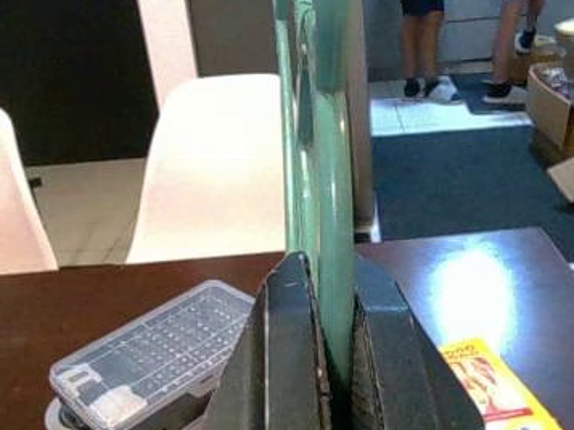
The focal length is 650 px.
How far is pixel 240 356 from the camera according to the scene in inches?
3.20

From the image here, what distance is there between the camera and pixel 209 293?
0.55 metres

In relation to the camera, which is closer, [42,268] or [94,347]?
[94,347]

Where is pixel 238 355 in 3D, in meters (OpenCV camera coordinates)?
(-0.006, 0.017, 0.081)

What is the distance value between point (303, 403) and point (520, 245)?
62.9 centimetres

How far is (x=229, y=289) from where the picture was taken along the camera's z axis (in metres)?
0.56

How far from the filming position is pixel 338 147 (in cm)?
8.3

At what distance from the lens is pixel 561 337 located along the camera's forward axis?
51.8cm

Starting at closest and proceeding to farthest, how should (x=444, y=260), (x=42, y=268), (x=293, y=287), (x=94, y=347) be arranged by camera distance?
(x=293, y=287), (x=94, y=347), (x=444, y=260), (x=42, y=268)

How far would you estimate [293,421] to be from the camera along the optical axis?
0.07 meters

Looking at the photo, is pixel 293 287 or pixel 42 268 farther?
pixel 42 268

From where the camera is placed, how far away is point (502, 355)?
50.1 centimetres

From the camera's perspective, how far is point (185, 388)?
1.464 ft

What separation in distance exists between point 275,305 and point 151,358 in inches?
16.45

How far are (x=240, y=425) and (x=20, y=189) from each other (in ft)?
3.48

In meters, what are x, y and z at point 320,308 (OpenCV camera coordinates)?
(0.004, 0.012, 0.084)

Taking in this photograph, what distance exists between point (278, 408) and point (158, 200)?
1.19 metres

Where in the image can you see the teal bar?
[320, 100]
